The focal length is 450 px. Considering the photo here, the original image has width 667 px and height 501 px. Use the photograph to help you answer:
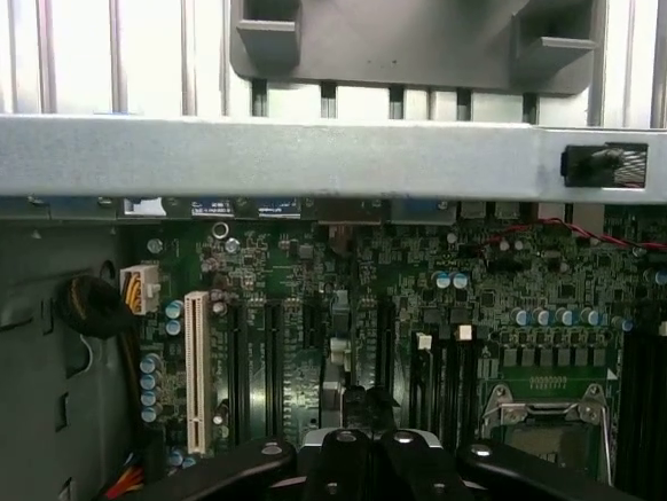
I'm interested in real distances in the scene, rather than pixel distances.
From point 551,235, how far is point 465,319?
68mm

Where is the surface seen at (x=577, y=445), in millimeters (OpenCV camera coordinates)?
(143, 114, 255)

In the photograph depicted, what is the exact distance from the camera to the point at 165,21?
0.26 meters

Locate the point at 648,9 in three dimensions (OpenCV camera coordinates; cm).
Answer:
(18.7, -14.3, 26.5)

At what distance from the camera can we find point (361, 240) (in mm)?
249

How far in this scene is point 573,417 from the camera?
25.5 centimetres

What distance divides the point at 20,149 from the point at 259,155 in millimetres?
50

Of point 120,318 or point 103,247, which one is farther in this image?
point 103,247

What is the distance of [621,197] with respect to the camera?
0.10 metres

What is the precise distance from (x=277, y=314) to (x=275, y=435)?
6.9 cm

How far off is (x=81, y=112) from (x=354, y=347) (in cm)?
20.3

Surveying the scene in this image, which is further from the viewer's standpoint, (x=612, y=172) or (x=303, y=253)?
(x=303, y=253)

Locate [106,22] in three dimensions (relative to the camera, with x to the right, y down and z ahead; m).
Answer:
(-0.128, -0.128, 0.258)

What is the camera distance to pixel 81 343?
20.7 centimetres

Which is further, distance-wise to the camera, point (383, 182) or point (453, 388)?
point (453, 388)

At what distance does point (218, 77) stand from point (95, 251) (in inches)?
4.67

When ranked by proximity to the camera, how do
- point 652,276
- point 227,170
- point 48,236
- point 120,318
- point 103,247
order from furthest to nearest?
1. point 652,276
2. point 103,247
3. point 120,318
4. point 48,236
5. point 227,170

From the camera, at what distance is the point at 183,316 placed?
9.70 inches

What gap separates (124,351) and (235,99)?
152 millimetres

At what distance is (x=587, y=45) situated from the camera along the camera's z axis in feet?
0.73

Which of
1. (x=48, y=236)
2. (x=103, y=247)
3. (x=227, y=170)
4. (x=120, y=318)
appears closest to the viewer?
(x=227, y=170)

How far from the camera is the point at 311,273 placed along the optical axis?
249 millimetres

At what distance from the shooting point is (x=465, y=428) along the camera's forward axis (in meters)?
0.25
